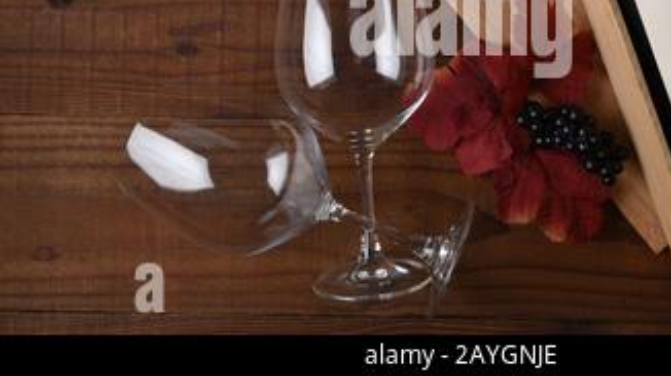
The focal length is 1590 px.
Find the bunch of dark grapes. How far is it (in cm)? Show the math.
Position in the image: (575, 138)
Opposite edges: (523, 107), (622, 165)
Apparent span = √((622 − 523)² + (165 − 107)²) = 115 px
Physical span ≈ 7.4 cm
Distance from the camera = focal length × physical span / apparent span = 1590 × 7.4 / 115 = 102.3 cm
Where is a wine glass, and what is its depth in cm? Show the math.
Position in the image: (258, 190)
Opposite edges: (126, 148), (460, 247)
Apparent span = √((460 − 126)² + (247 − 148)²) = 348 px
Physical span ≈ 20.6 cm
Distance from the camera = focal length × physical span / apparent span = 1590 × 20.6 / 348 = 94.1 cm
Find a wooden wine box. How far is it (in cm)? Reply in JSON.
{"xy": [624, 60], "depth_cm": 98.8}
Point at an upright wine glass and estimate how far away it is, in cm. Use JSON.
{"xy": [355, 87], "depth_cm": 98.1}
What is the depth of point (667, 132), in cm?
99.7
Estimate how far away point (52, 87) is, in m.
1.114
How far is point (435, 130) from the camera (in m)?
1.056
